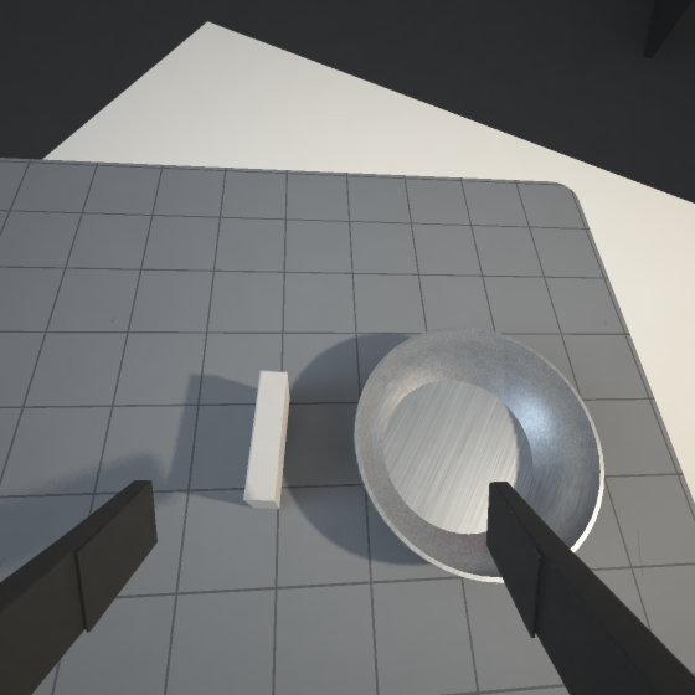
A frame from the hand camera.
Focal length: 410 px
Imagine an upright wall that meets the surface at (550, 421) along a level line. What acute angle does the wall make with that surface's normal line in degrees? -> 53°
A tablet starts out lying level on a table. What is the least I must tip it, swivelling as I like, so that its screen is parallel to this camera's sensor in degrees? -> 26°
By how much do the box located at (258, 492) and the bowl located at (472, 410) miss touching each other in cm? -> 3 cm
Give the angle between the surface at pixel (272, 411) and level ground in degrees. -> 0°
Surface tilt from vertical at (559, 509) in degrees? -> 35°
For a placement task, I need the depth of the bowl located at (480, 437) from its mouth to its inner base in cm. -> 3 cm
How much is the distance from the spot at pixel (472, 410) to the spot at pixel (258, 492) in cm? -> 12 cm
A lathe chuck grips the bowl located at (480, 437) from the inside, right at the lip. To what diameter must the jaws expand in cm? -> 11 cm
